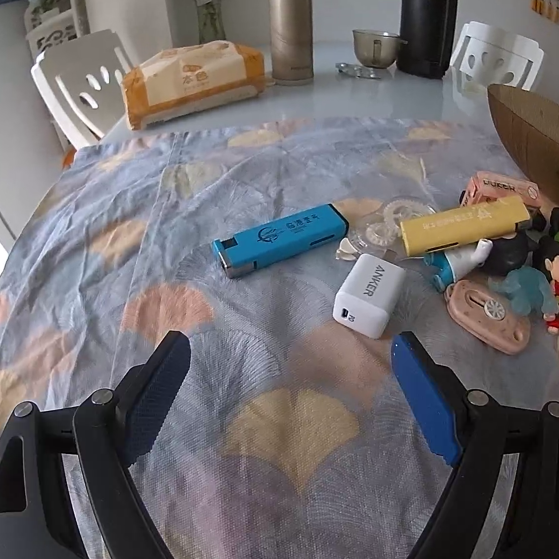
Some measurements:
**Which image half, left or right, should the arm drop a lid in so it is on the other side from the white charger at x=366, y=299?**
left

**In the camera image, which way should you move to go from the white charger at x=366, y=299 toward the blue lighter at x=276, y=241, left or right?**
left

